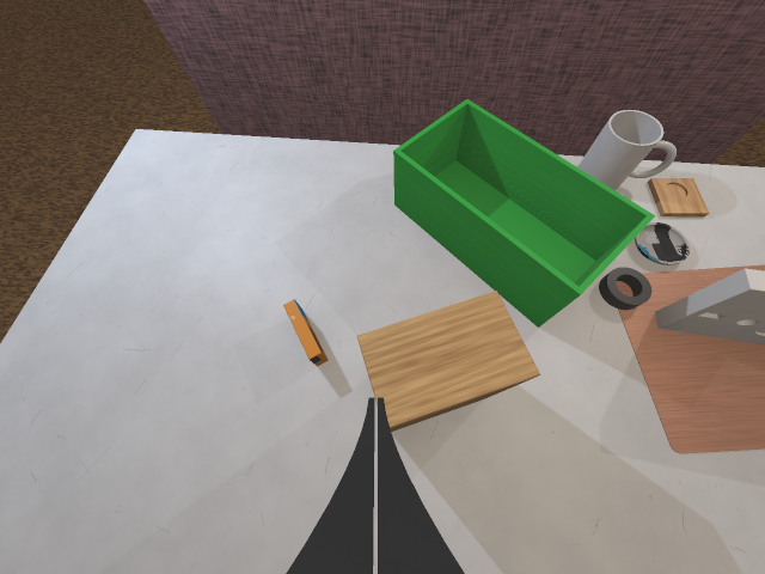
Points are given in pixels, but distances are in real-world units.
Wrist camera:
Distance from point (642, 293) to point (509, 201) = 21.3 cm
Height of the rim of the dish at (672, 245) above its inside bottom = 0.9 cm
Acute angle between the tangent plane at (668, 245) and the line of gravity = 89 degrees
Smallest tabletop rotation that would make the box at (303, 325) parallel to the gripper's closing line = 60 degrees
